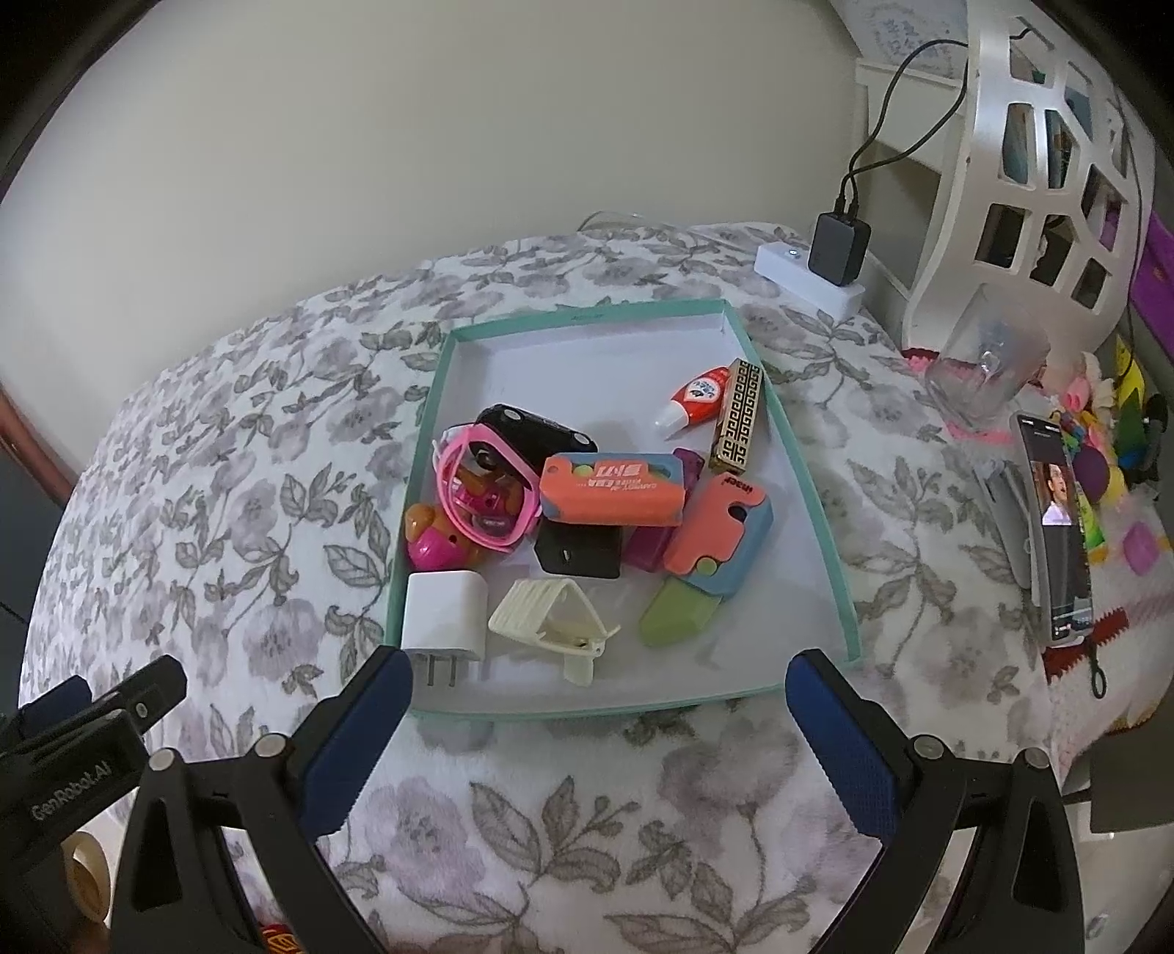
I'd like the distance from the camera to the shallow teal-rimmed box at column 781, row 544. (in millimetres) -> approx. 244 millimetres
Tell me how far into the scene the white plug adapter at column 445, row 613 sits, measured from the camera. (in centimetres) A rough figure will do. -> approx. 21 centimetres
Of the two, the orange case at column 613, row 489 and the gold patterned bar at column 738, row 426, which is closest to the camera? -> the orange case
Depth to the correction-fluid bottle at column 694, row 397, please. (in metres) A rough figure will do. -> approx. 0.28 metres
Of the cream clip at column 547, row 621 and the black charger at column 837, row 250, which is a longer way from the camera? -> the black charger
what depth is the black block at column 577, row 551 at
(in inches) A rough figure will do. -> approx. 9 inches
